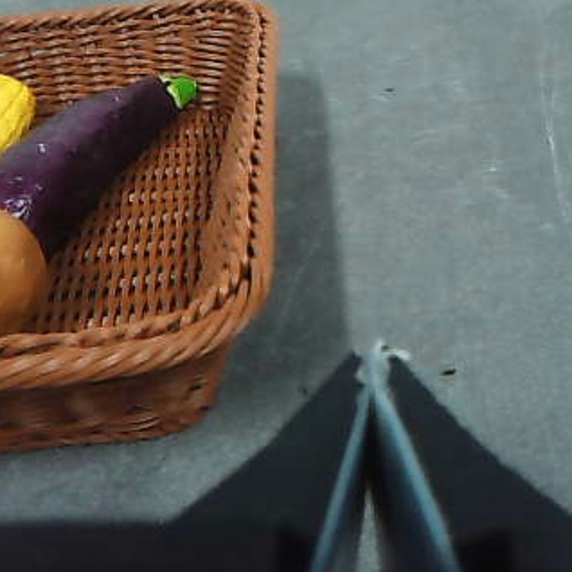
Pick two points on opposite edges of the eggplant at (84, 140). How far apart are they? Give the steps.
Actual size ~ 3.6 cm
Edges: (56, 115), (119, 171)
Apparent size = sqrt((119 - 56)**2 + (171 - 115)**2) = 84 px
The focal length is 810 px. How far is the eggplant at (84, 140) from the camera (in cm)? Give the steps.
Depth = focal length * actual size / apparent size = 810 * 3.6 / 84 = 34.7 cm
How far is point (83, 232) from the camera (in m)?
0.357
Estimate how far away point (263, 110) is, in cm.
32.6
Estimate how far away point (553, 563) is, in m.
0.055
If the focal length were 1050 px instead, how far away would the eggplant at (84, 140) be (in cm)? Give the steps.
Depth = focal length * actual size / apparent size = 1050 * 3.6 / 84 = 45.0 cm
